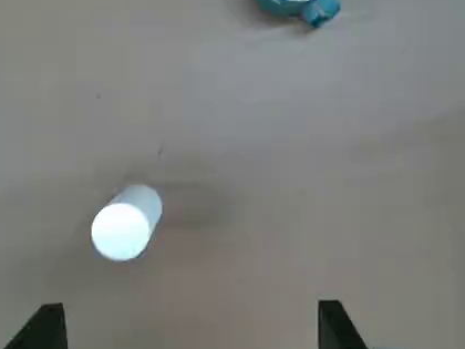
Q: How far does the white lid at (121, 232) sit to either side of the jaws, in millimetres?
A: Close to 90 mm left.
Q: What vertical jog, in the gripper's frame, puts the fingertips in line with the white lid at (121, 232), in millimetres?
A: Shift 54 mm down.
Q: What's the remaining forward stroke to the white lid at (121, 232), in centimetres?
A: The white lid at (121, 232) is 26.4 cm ahead.
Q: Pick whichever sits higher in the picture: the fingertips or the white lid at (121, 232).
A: The white lid at (121, 232) is higher in the picture.
